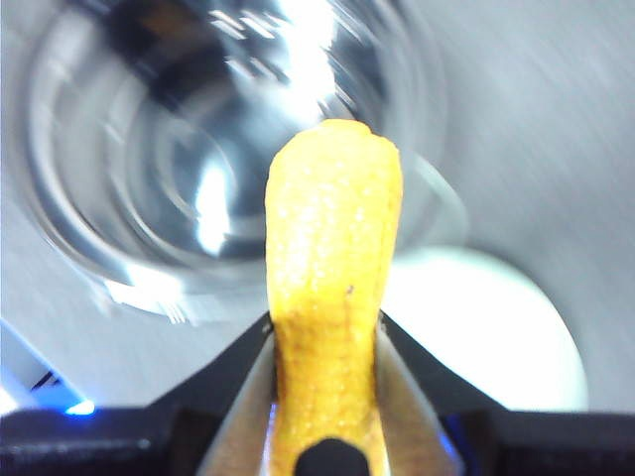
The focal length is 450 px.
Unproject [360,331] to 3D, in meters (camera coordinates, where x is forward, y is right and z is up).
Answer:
(0.115, 0.009, -0.024)

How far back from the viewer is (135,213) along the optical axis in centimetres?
30.6

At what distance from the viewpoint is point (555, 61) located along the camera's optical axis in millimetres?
397

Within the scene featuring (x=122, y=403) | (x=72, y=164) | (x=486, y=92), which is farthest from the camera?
(x=486, y=92)

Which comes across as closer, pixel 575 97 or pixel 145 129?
pixel 145 129

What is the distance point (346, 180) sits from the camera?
4.47 inches

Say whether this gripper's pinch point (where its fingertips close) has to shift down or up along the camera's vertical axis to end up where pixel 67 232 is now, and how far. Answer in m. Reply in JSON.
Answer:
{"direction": "up", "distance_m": 0.028}

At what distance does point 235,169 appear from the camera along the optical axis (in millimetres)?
334

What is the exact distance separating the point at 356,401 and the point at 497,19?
39.9cm

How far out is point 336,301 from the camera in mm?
112

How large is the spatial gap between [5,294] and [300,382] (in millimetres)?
368

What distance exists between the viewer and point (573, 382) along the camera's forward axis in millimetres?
349

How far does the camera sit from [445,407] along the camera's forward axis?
8.5 cm

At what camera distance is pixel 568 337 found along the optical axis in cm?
35.0

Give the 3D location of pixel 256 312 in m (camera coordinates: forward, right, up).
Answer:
(0.343, -0.053, -0.059)

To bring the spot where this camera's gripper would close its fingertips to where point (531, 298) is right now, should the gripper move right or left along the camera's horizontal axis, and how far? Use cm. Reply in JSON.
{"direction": "right", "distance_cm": 16.3}

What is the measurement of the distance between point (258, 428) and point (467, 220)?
1.022 feet

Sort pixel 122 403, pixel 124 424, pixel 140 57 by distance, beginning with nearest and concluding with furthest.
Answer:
pixel 124 424 < pixel 140 57 < pixel 122 403

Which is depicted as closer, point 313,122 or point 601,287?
point 313,122

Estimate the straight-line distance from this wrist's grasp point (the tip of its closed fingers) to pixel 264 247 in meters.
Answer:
0.194

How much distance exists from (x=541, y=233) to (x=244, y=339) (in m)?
0.341

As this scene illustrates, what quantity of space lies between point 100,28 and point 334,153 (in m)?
0.232

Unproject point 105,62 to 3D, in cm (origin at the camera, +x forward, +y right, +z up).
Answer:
(27.9, -13.6, 10.8)

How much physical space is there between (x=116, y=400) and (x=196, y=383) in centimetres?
33.2

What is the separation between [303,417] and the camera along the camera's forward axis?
0.372 feet

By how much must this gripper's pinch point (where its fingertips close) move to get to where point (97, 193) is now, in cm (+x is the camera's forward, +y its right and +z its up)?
(14.8, -14.3, 5.3)
